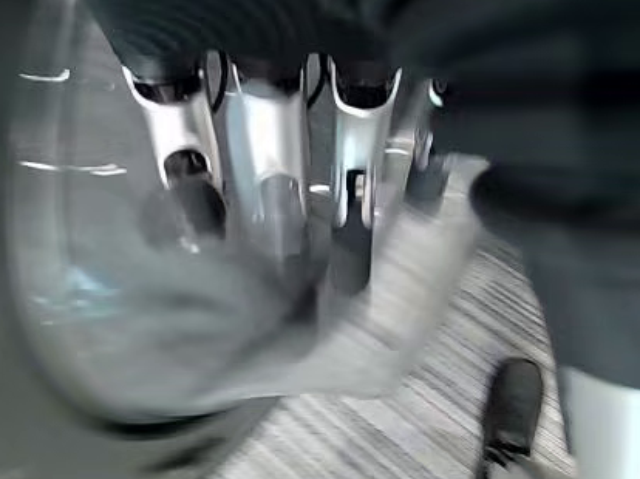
What's the distance from my viewpoint to pixel (456, 153)? Answer in centimetres.

7 cm

please estimate depth for pixel (605, 379)
Answer in centimetres.

8 cm

what's the gap in depth from pixel (262, 56) to pixel (529, 362)
Answer in centimetres.

51 cm

Say which is more distant from the camera: pixel (328, 464) or pixel (517, 203).

pixel (328, 464)

quick q: pixel (517, 417) under 80 cm from the cam? Reply YES or NO.

YES

